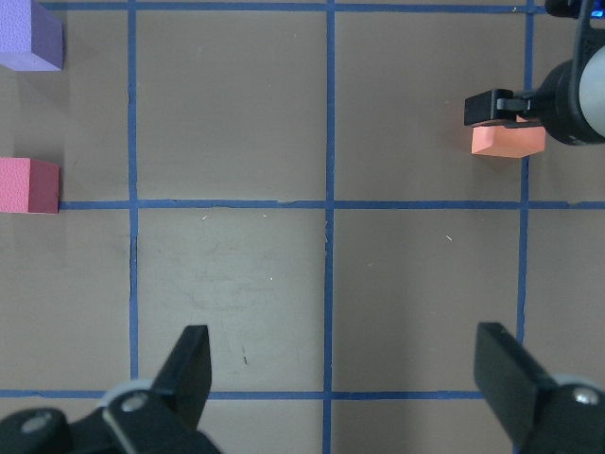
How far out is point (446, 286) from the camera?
53.9 centimetres

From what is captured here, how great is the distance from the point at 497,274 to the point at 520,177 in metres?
0.121

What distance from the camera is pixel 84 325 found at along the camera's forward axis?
0.536m

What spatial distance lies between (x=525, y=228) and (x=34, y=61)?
1.979 ft

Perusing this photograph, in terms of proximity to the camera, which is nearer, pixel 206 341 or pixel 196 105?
pixel 206 341

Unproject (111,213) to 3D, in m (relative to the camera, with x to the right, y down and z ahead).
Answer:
(-0.239, -0.015, 0.531)

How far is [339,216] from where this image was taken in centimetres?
53.4

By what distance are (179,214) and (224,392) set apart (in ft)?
0.734

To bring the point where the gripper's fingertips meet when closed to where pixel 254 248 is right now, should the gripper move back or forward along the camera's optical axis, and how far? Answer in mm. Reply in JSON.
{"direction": "forward", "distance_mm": 375}

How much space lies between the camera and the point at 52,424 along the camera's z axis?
0.092 metres

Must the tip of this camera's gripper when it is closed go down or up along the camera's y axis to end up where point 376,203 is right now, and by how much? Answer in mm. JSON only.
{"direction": "up", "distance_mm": 65}

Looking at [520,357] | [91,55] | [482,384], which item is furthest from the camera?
[91,55]

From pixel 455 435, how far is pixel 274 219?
348 mm

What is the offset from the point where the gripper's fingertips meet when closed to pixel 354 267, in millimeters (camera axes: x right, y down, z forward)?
(42, 12, 377)

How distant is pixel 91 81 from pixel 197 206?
0.194m

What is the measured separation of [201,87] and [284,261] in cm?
23.0

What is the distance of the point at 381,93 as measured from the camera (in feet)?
1.736

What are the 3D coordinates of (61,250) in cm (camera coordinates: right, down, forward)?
(-30.0, 3.0, 53.2)

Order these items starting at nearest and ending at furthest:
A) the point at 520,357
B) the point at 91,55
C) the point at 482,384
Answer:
the point at 520,357 < the point at 482,384 < the point at 91,55

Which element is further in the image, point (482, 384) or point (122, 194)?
point (122, 194)

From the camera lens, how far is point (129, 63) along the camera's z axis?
525 millimetres

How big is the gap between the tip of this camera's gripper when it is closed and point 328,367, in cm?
40.5

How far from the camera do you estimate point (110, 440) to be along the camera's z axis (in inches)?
3.52

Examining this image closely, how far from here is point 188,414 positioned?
0.387 ft

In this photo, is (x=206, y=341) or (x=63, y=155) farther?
(x=63, y=155)

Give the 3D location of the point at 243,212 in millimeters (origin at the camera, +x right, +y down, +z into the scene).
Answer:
(-80, -16, 533)

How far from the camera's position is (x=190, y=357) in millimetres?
122
